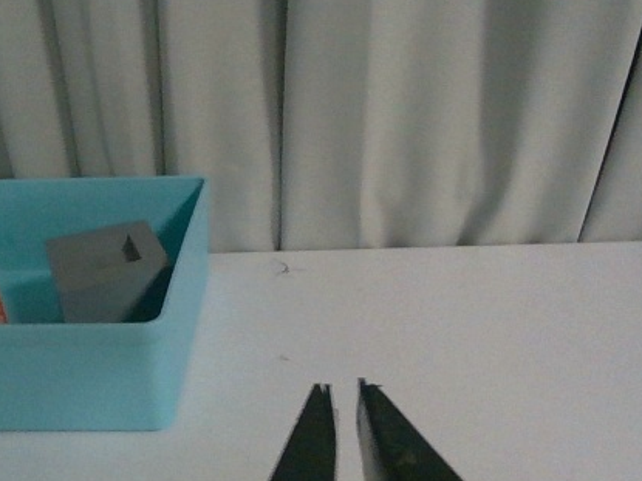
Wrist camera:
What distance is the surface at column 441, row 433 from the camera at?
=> I'd estimate 44.9 cm.
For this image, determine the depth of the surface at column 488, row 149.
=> Roughly 63.9 cm from the viewpoint.
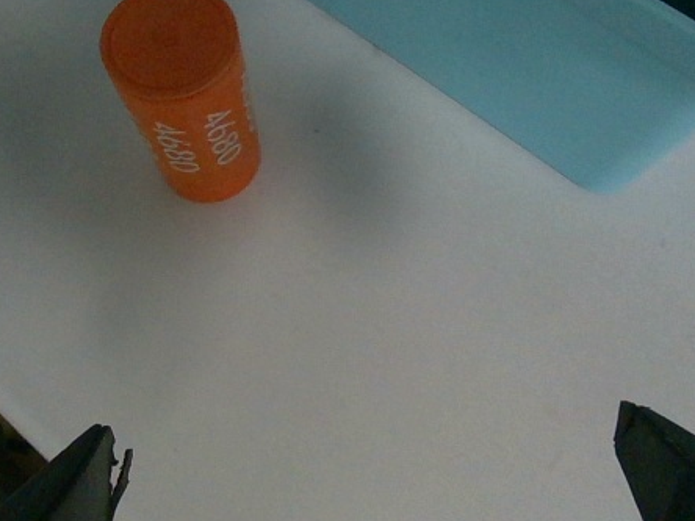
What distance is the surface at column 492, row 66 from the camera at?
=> I'd estimate 25.6 cm.
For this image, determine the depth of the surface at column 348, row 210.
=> Roughly 27.8 cm from the viewpoint.
